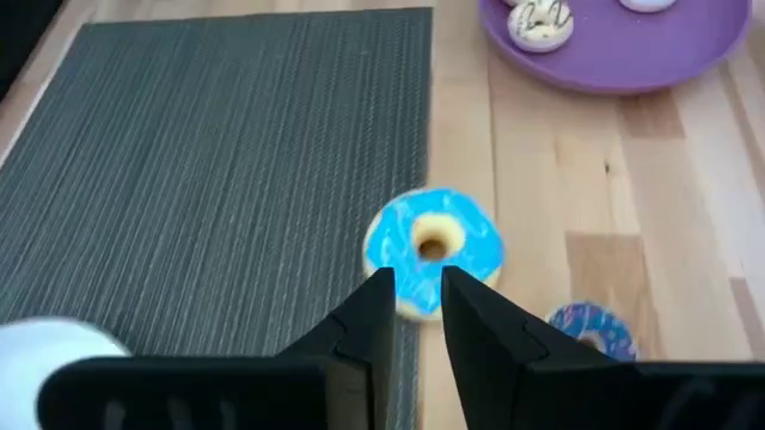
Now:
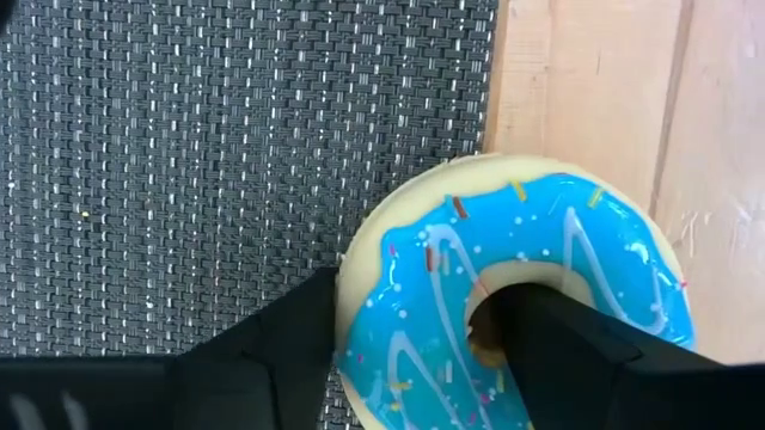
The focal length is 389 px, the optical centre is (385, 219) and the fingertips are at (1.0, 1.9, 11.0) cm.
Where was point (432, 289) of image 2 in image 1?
[397, 223]
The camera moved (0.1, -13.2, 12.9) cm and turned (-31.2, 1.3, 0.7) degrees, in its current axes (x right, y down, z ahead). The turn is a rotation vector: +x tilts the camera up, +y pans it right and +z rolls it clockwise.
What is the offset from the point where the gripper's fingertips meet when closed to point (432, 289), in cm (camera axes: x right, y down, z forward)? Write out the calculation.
Same point in image 1: (397, 223)
Lens distortion: small
Without the rotation = (397, 223) rotated by (31.2, -1.3, -0.7) degrees = (388, -11)
Disparity in y = -11 - 289 = -300 px
Pixels from centre = -11 - 219 = -230 px
Depth = (focal length × move down - pixels from centre × move ahead) / disparity = (389 × (-13.2) - (-230) × 12.9) / (-300) = (-5134.8 - (-2967)) / (-300) = -2167.8 / (-300) = 7.2 cm
Right of the camera = (x - centre x) × depth / focal length = (432 - 385) × 7.2 / 389 = 0.9 cm
Down from the camera = (y - centre y) × depth / focal length = (289 - 219) × 7.2 / 389 = 1.3 cm
From the fingertips = (right, down, depth) - fingertips = (0.9, 1.3, 7.2) - (1.0, 1.9, 11.0) = (-0.1, -0.6, -3.8) cm
Between the fingers? no
